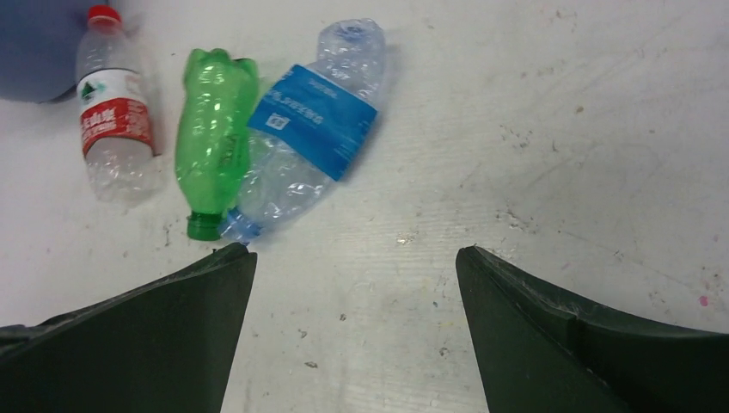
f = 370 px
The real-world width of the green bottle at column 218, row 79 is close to 6 cm.
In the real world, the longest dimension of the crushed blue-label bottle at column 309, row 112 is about 9 cm.
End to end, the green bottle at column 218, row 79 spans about 16 cm.
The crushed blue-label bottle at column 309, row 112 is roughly 6 cm across.
